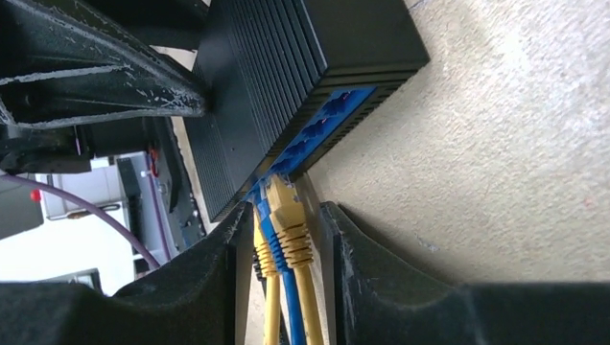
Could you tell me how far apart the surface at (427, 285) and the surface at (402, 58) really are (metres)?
0.050 meters
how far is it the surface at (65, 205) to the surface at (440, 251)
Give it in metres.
0.846 meters
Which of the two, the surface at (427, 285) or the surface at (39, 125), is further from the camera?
The surface at (39, 125)
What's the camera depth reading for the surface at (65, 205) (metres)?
0.789 meters
